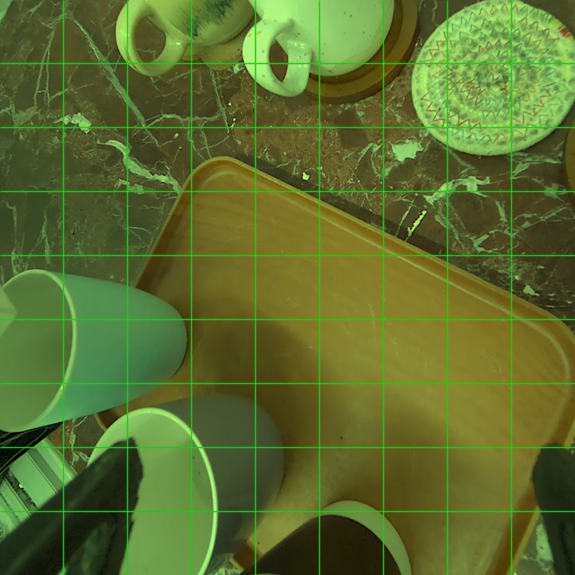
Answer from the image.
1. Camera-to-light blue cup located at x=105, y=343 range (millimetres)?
234 mm
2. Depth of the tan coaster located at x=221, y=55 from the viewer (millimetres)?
352 mm
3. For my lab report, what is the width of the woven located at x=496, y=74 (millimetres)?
106 mm
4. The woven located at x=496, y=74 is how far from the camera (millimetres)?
267 mm
